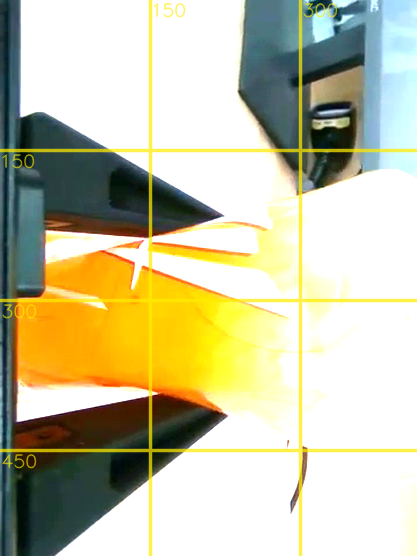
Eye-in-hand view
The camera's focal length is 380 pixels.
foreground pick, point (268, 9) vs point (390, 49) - Point (390, 49).
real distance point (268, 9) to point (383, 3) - 12.3 centimeters.
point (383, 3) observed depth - 28.6 centimeters.
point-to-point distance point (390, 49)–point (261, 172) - 14.8 centimeters.
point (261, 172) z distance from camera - 38.7 centimeters.
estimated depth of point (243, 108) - 35.0 centimeters.
